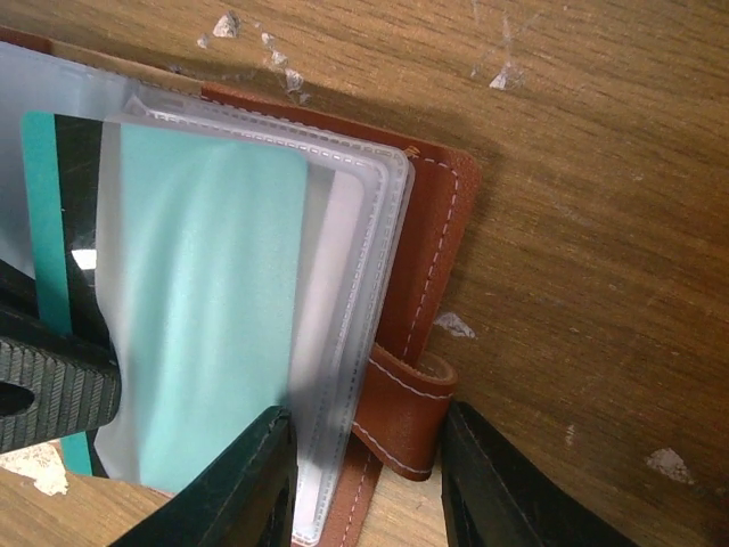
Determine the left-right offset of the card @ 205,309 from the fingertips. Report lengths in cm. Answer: 3.3 cm to the left
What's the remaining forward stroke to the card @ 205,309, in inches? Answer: 0.2 in
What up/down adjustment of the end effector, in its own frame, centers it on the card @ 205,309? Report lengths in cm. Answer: 2.6 cm up
